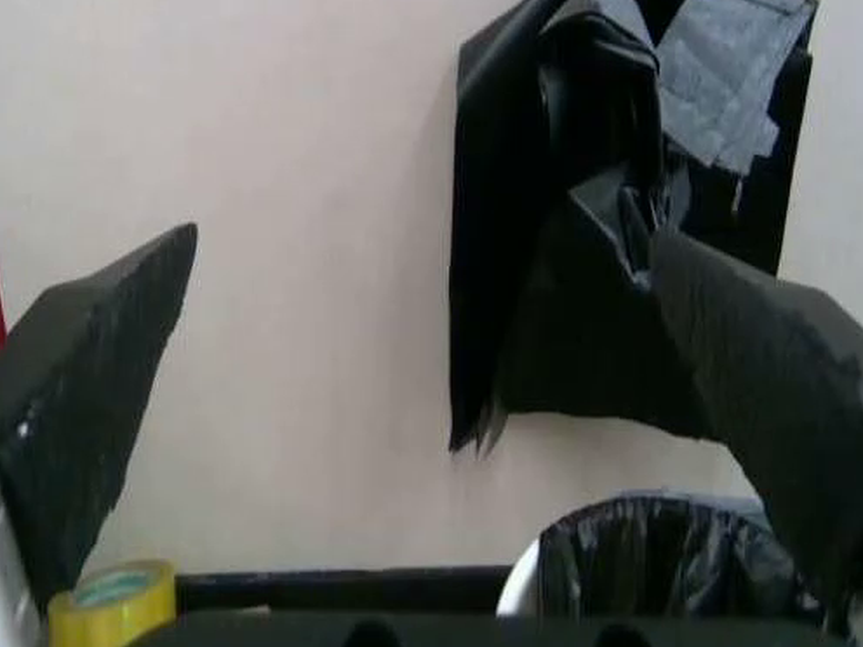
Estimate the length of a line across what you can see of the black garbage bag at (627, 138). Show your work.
Physical size ≈ 27.4 cm
Edge pixels: (456, 131), (796, 145)
Size in pixels = sqrt((796 - 456)^2 + (145 - 131)^2) = 340 px
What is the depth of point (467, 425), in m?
0.51
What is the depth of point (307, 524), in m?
0.60
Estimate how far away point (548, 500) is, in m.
0.62
